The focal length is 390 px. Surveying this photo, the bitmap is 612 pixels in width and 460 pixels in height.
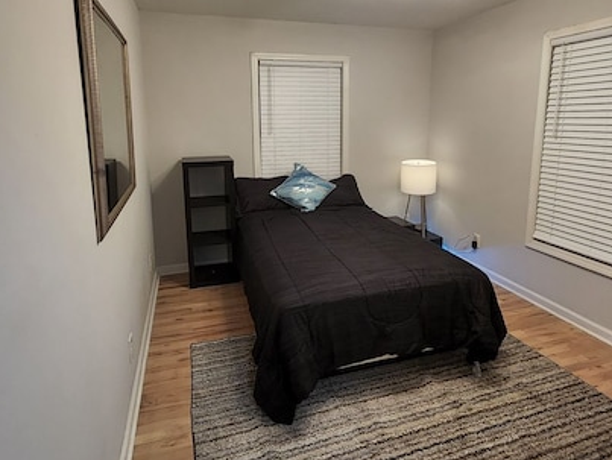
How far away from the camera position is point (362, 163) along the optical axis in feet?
14.0

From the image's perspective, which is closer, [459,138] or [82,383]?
[82,383]

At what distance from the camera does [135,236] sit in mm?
2573

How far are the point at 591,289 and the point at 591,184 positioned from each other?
2.44 ft

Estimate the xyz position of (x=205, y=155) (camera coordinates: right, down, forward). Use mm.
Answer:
(-982, -751, 3714)

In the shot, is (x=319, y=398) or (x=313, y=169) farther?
(x=313, y=169)

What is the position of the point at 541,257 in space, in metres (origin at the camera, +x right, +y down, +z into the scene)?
(1.88, 0.19, 3.21)

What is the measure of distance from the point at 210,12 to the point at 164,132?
117 cm

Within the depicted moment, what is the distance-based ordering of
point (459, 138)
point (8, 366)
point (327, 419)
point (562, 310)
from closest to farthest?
point (8, 366) → point (327, 419) → point (562, 310) → point (459, 138)

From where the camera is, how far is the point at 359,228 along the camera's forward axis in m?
3.16

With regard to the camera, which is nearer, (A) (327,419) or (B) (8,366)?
(B) (8,366)

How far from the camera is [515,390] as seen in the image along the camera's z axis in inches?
92.9

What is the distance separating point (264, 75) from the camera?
369cm

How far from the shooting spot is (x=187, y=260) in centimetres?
386

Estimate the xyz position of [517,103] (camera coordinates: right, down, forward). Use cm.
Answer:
(176, -107, 317)

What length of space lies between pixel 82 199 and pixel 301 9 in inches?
107

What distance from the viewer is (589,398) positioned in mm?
2308

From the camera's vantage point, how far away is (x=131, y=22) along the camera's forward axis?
105 inches

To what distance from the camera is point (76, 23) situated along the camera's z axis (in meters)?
1.26

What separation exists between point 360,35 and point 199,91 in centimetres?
178

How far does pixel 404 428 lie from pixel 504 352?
3.40ft

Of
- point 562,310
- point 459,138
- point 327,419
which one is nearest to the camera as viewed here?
point 327,419

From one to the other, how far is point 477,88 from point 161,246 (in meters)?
3.40
